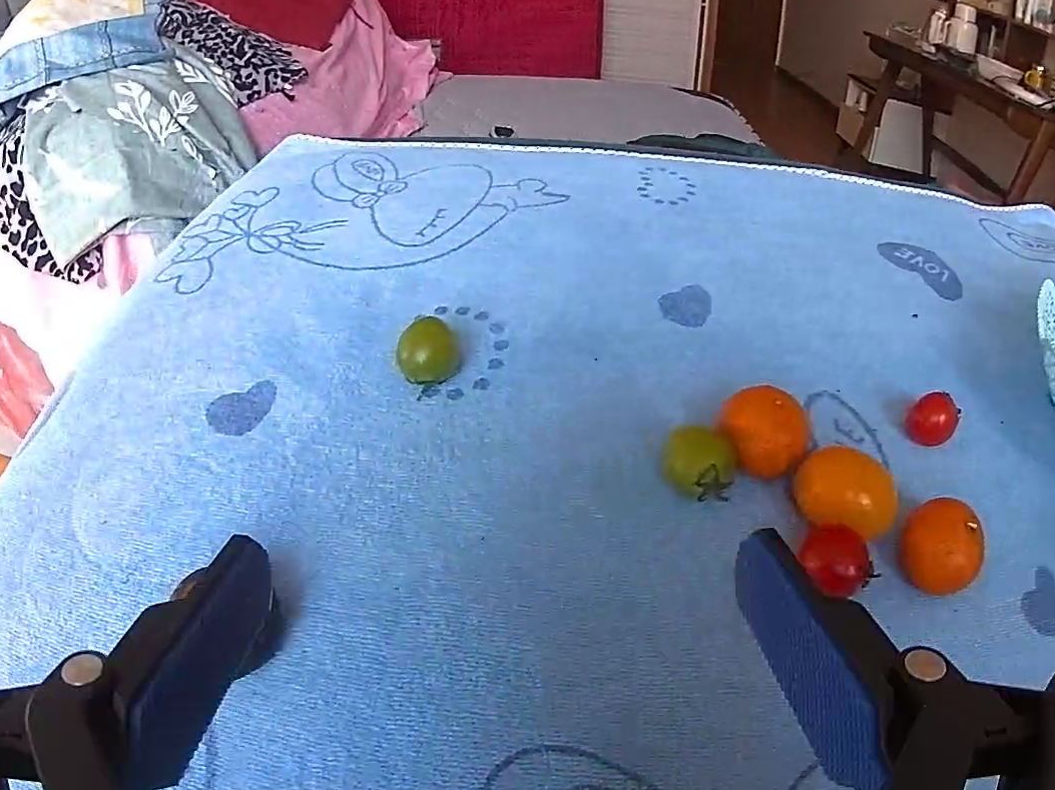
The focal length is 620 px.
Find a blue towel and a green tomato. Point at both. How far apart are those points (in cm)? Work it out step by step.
Blue towel: pixel (517, 760), depth ≈ 15.9 cm
Green tomato: pixel (428, 349), depth ≈ 26.8 cm
Offset across the image ≈ 13.1 cm
Depth offset = 26.8 - 15.9 = 10.9 cm
Straight-line distance = √(offset across the image² + depth offset²) = √(13.1² + 10.9²) = 17.0 cm
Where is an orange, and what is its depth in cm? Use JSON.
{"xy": [840, 485], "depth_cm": 20.5}
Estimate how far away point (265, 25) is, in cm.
132.7
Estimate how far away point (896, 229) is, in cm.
42.3
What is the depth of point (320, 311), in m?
0.317
